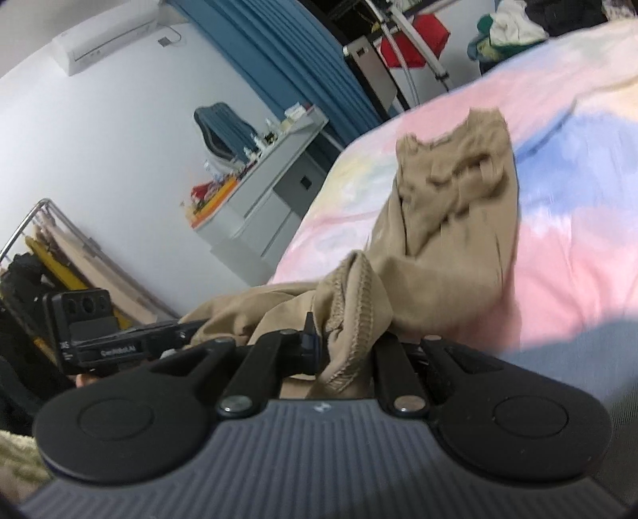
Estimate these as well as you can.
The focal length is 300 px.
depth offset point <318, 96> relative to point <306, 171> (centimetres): -34
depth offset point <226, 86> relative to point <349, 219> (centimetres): 138
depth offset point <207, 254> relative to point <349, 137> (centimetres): -55
